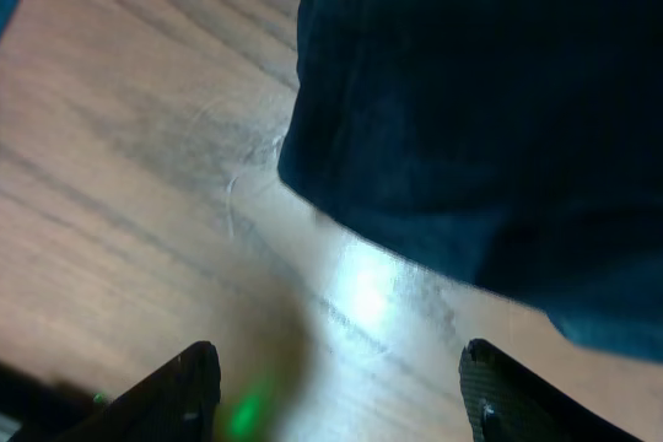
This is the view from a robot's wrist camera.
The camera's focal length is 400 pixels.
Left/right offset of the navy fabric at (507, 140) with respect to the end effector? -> Right 45 mm
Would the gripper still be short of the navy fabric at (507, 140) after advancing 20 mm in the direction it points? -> Yes
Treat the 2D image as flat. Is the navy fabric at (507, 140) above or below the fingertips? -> Above
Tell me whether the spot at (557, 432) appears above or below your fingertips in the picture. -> Below
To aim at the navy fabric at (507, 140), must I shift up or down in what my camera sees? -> Up
